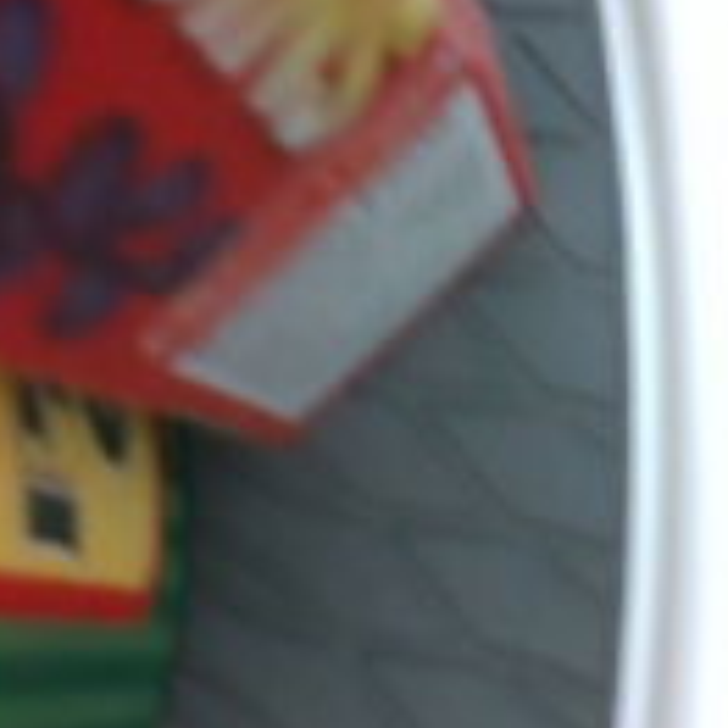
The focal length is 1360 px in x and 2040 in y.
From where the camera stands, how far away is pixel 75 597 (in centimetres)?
12.7

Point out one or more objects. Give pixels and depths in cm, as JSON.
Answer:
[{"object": "red raisin box", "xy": [152, 52], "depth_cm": 7.9}]

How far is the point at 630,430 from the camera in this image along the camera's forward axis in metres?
0.152

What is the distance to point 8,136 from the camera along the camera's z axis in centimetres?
7.6

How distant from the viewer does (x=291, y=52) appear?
89 mm

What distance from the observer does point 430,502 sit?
156 mm

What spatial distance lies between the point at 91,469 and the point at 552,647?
5.4cm

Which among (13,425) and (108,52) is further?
(13,425)

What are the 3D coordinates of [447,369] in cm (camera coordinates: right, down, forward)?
(1.0, 0.0, 15.7)

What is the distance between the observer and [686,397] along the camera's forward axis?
5.75 inches

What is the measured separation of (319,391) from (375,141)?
44 millimetres

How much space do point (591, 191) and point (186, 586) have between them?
0.056 meters

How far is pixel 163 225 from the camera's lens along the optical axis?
9.5cm

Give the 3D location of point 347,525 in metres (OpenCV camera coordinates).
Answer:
(-0.002, 0.012, 0.158)

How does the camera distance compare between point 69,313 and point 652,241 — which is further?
point 652,241

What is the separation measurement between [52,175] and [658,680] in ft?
0.286

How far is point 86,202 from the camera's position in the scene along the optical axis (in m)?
0.087
